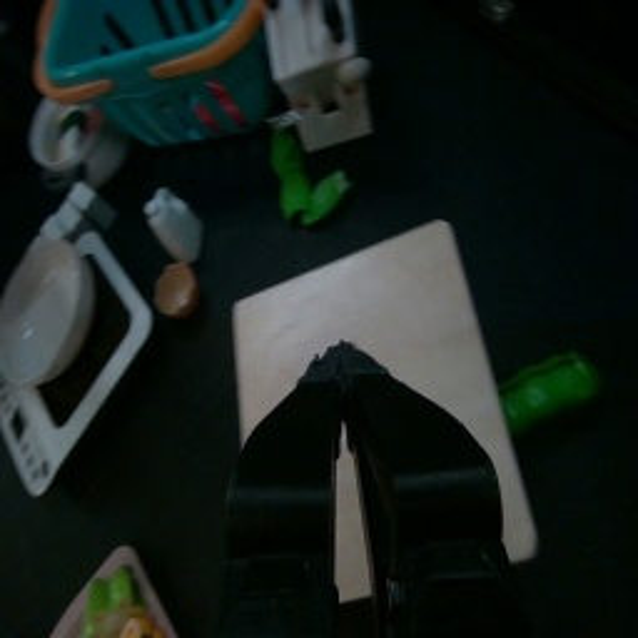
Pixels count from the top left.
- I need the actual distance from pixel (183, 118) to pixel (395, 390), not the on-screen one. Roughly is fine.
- About 44 centimeters.
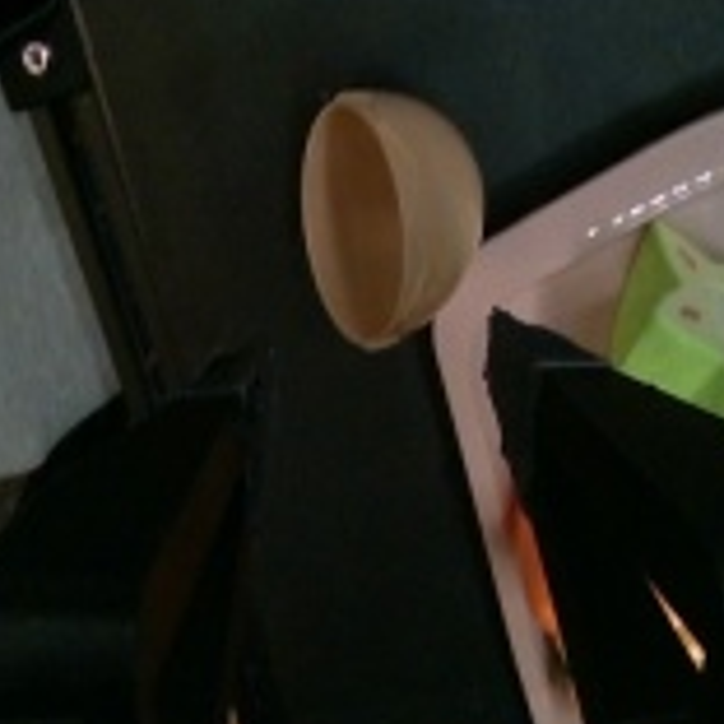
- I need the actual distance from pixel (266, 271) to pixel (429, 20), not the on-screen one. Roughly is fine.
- About 7 centimeters.
